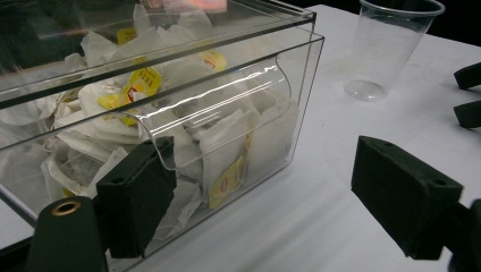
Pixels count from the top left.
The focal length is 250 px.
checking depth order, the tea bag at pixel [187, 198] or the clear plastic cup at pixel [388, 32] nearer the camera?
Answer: The tea bag is the nearer one.
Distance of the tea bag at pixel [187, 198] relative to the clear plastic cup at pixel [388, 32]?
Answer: Straight line: 226 millimetres.
